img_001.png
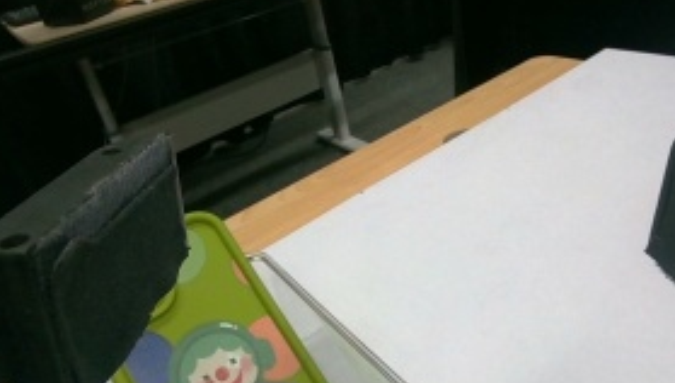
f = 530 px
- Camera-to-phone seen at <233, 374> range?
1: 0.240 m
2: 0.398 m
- 1: 0.240 m
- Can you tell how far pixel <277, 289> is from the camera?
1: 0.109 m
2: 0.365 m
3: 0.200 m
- 2: 0.365 m
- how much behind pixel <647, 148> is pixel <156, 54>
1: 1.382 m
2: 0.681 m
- 1: 1.382 m
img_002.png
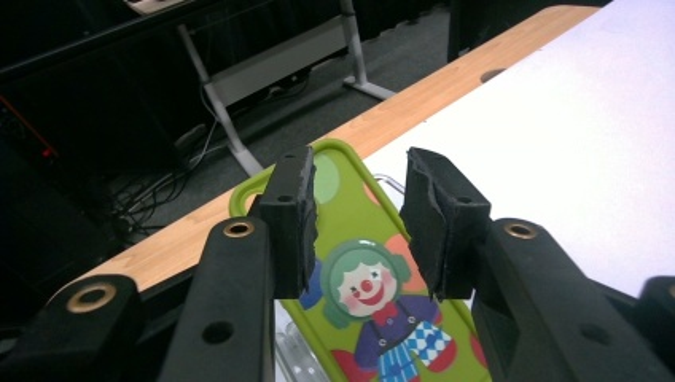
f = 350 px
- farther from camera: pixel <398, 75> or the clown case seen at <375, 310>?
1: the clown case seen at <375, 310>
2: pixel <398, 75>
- 2: pixel <398, 75>
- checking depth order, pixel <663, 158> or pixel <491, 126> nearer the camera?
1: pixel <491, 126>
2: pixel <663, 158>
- 2: pixel <663, 158>
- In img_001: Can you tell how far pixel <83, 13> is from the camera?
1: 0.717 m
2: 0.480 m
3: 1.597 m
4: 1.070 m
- 4: 1.070 m
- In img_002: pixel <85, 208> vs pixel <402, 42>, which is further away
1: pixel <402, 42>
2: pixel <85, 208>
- 1: pixel <402, 42>
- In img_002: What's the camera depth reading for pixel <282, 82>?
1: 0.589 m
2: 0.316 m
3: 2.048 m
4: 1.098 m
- 3: 2.048 m
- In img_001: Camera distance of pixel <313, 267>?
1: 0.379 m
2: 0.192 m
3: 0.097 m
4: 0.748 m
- 1: 0.379 m
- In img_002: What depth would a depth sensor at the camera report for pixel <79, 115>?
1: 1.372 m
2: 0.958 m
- 1: 1.372 m
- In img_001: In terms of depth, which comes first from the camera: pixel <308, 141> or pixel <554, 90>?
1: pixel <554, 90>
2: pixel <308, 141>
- 1: pixel <554, 90>
